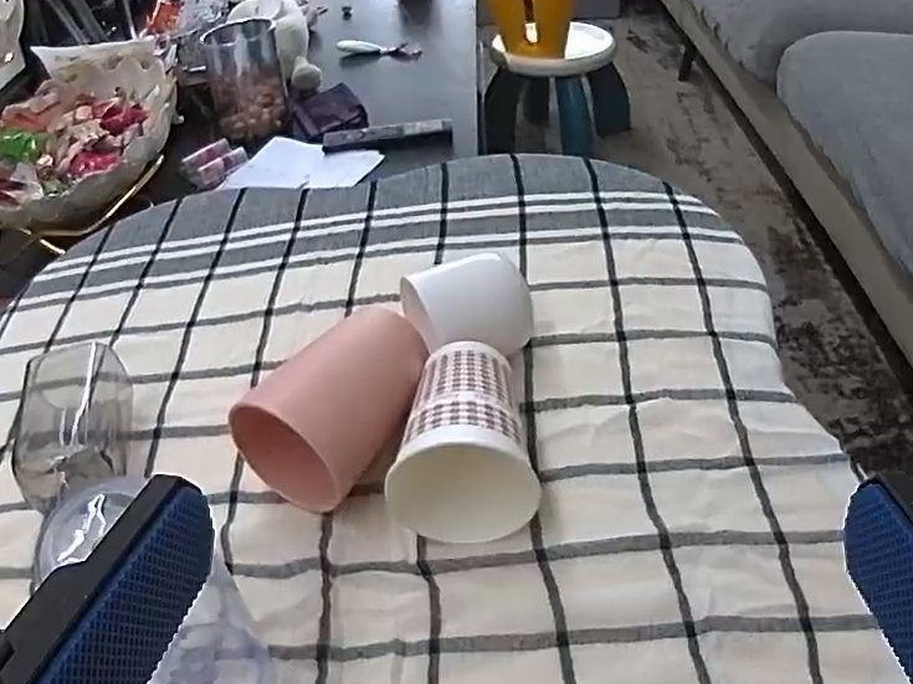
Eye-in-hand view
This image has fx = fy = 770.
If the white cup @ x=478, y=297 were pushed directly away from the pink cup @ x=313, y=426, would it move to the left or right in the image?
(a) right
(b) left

a

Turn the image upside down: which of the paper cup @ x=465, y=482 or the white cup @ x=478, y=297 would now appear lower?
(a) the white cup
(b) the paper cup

a

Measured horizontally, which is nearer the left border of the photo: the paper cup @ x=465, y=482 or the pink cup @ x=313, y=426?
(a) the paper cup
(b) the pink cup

b

